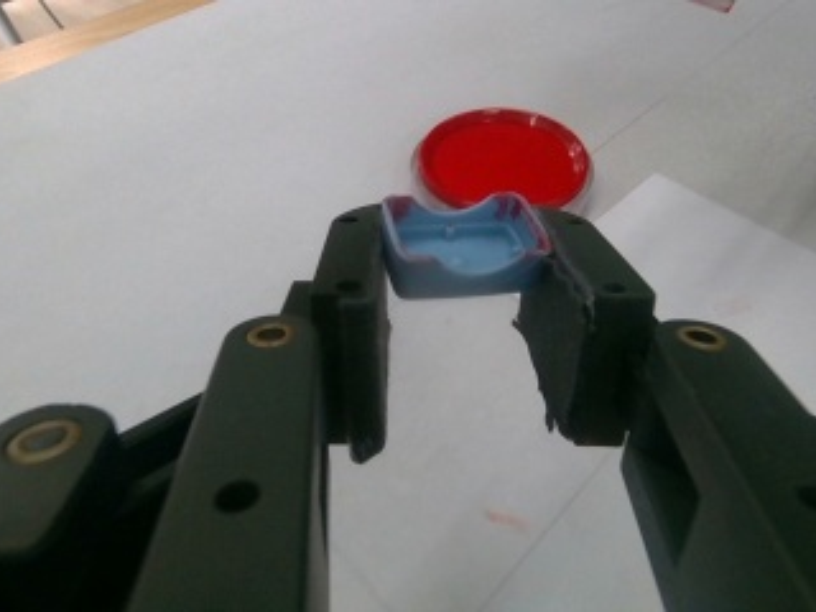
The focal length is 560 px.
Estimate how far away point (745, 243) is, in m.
0.227
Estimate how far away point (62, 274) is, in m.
0.226
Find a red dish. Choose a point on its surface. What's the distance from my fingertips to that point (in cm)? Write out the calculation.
Where the fingertips would meet: pixel (442, 282), depth ≈ 10.8 cm
Red dish: pixel (503, 154), depth ≈ 25.0 cm
Ahead = object depth - fingertip depth = 25.0 - 10.8 = 14.2 cm
Right of the fingertips ≈ 3.4 cm
Down from the fingertips ≈ -6.4 cm
Straight-line distance = √(ahead² + right² + down²) = √(14.2² + 3.4² + (-6.4)²) = 15.9 cm
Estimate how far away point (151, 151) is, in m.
0.279
